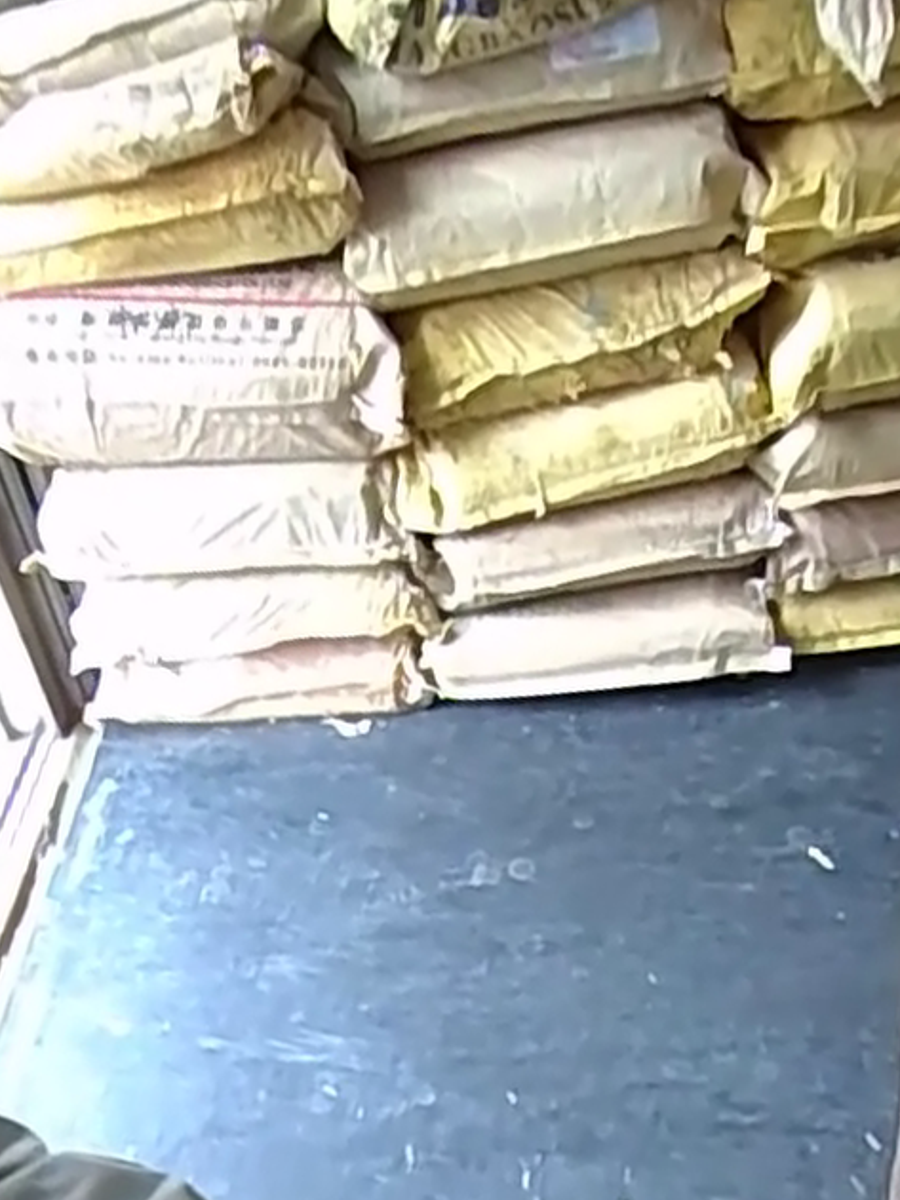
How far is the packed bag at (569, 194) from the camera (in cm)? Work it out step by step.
Opposite edges: (345, 247), (749, 168)
Physical span ~ 42.2 cm
Apparent span = sqrt((749 - 345)**2 + (247 - 168)**2) = 412 px
Focal length ~ 1340 px
Depth = focal length * physical span / apparent span = 1340 * 42.2 / 412 = 137.3 cm
